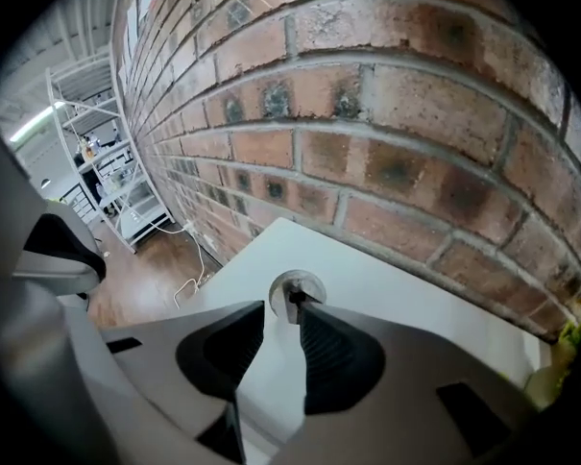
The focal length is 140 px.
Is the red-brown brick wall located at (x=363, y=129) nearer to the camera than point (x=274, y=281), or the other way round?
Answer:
The red-brown brick wall located at (x=363, y=129).
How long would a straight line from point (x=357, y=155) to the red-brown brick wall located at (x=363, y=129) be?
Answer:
About 0.02 m.
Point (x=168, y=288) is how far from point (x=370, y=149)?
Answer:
About 1.39 m.
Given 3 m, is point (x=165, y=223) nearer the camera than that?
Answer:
Yes.
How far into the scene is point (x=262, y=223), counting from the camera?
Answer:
About 0.28 m.
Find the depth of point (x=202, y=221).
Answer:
About 0.57 m.
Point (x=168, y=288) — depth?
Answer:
About 0.89 m.
